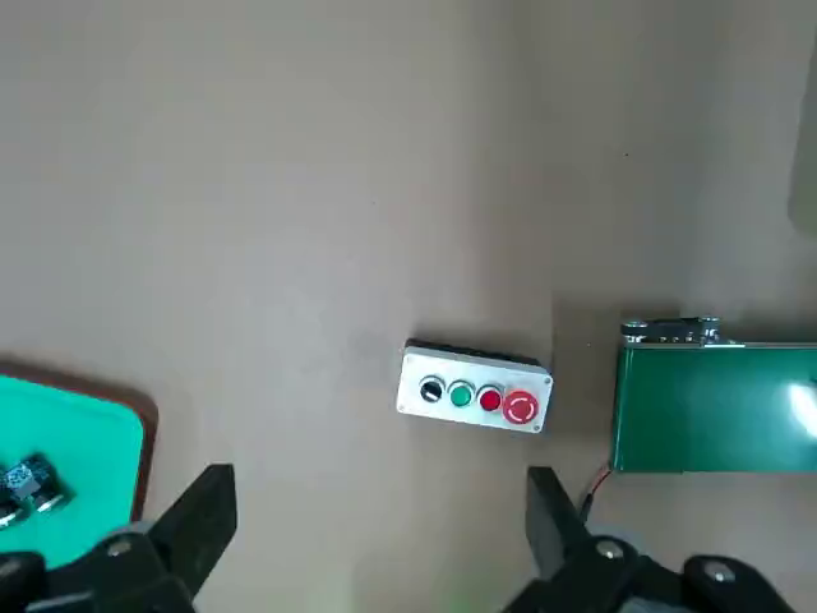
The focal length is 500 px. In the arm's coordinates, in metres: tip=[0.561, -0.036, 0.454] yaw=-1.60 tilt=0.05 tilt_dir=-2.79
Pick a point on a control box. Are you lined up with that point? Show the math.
Control box: at (474, 388)
Where the gripper would land: (403, 291)
Offset right in the image ≈ 0.079 m
Offset up in the image ≈ -0.101 m
Image right, in the arm's axes = (cos(yaw), sin(yaw)) = (cos(-1.60), sin(-1.60)) = (-0.029, -1.000)
Image up, in the arm's axes = (-sin(yaw), cos(yaw)) = (1.000, -0.029)
Move = offset right × image right + offset up × image up = 0.079 × (-0.029, -1.000) + (-0.101) × (1.000, -0.029) = (-0.103, -0.076) m
New position = tip + move = (0.561, -0.036) + (-0.103, -0.076) = (0.458, -0.112) m
Length of the move = √((-0.103)² + (-0.076)²) = 0.128 m
Lined up (within 0.02 m)? 0.128 ≥ 0.02, so no
